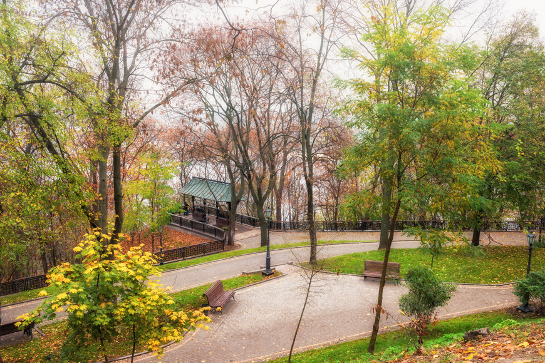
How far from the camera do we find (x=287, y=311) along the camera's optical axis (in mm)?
12363

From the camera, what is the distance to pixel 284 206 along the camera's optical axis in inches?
2013

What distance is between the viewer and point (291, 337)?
10561 millimetres

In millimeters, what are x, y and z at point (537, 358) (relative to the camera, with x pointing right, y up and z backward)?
(3489, -2333, -3997)

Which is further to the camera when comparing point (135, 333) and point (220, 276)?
point (220, 276)

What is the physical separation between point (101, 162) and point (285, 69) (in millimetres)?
11858

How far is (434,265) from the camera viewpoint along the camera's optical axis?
54.4 feet

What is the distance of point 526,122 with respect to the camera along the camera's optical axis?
1634 cm

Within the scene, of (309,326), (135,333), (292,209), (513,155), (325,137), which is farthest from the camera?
(292,209)

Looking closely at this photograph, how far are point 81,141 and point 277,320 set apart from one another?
17682 mm

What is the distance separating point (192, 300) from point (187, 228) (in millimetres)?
16398

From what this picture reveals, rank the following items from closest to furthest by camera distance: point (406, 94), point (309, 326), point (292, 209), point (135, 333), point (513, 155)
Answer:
point (135, 333) → point (406, 94) → point (309, 326) → point (513, 155) → point (292, 209)

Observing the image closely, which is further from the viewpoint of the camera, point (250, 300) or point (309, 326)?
point (250, 300)

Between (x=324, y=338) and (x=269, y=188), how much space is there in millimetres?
12651

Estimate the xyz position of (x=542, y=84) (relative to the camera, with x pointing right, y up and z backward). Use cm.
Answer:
(1474, 529, -1648)

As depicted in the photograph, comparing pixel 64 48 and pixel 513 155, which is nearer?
pixel 64 48

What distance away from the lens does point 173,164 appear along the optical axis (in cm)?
2244

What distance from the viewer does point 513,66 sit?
659 inches

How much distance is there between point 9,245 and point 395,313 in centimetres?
1337

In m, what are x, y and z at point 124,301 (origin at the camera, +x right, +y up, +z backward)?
(-2.90, -2.37, -6.40)

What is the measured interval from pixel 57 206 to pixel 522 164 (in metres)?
20.5

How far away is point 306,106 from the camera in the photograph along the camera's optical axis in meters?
19.1

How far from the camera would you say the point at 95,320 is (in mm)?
5840
